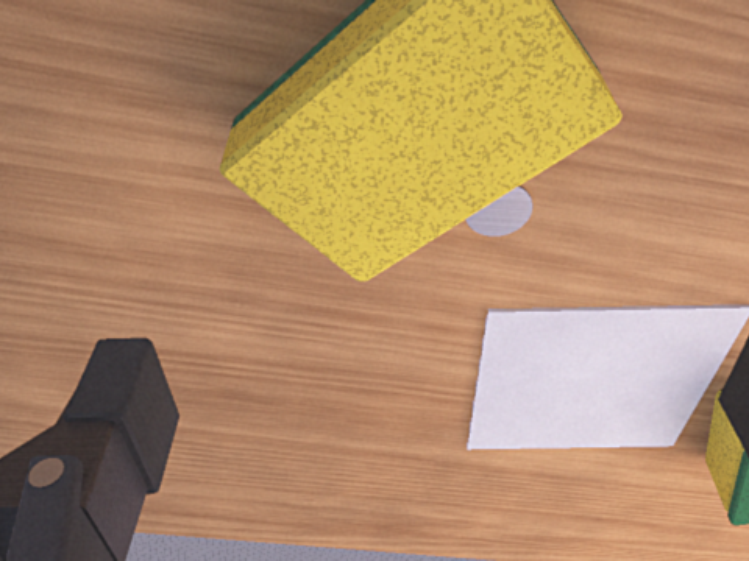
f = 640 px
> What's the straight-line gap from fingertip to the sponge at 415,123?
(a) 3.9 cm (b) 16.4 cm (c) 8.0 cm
c
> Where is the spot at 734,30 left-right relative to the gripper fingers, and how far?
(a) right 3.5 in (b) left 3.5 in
a
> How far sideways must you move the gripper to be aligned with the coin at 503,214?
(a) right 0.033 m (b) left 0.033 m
a
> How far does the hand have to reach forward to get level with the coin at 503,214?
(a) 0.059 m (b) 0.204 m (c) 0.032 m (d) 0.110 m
d
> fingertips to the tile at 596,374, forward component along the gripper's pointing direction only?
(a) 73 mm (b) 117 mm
b
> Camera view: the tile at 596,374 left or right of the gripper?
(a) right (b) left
a
